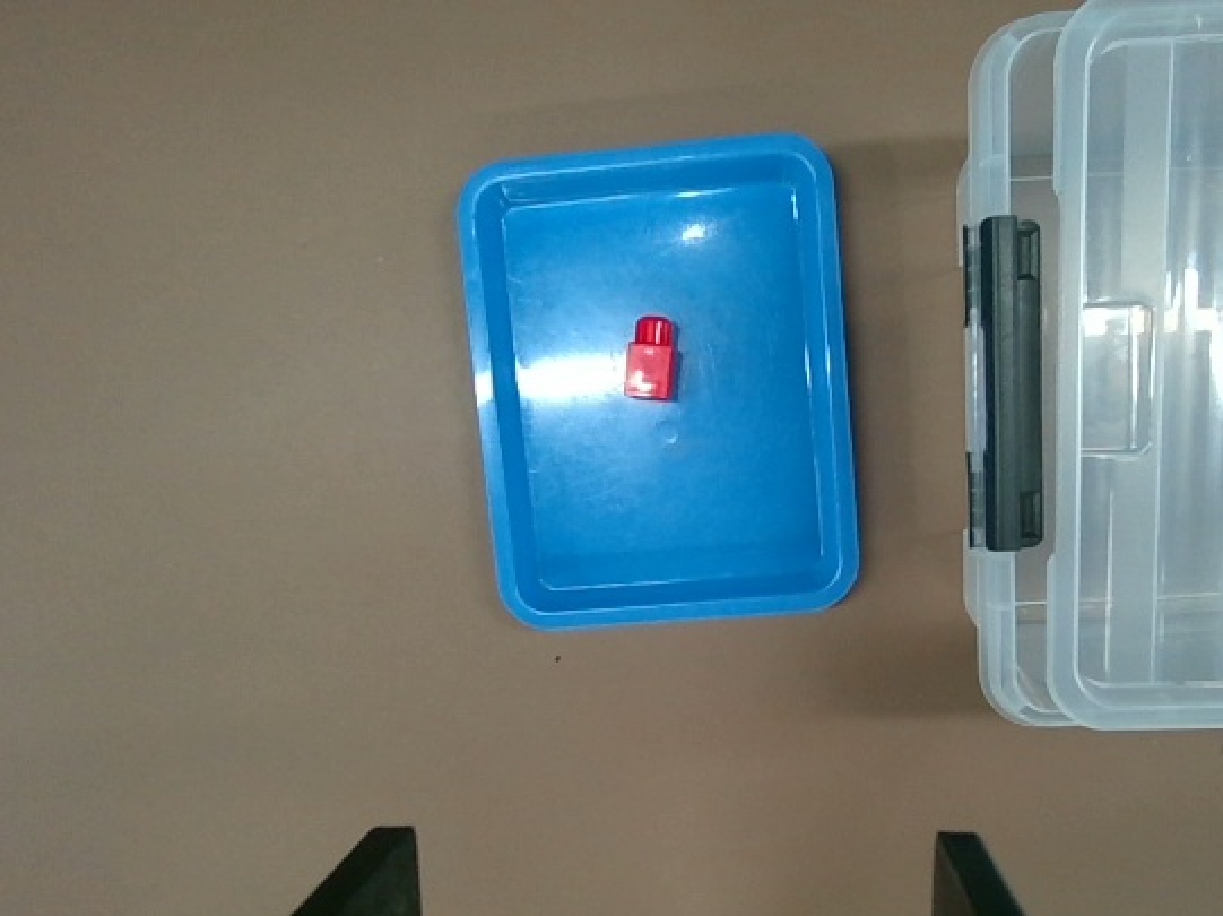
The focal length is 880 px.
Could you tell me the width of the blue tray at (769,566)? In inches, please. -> about 10.4in
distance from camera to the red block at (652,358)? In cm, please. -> about 61.7cm
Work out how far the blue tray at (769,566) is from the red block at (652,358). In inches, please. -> about 6.9in
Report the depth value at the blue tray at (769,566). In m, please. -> about 0.664m
